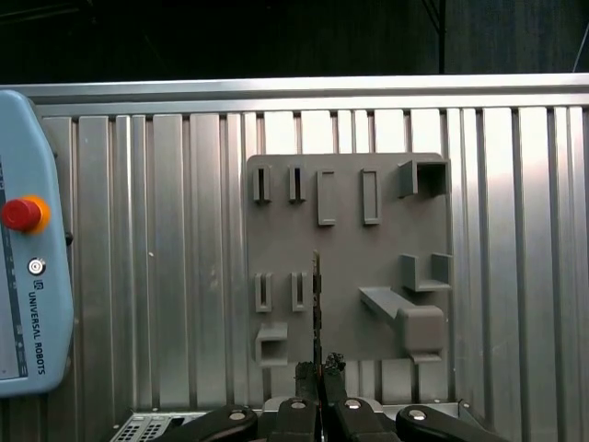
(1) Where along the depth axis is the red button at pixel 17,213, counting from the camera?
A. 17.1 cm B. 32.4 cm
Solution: B.
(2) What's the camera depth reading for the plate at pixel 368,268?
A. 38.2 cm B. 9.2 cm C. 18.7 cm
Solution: A.
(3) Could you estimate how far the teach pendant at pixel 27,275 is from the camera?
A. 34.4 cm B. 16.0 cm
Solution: A.
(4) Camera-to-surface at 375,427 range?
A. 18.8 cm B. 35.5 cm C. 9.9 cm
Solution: C.
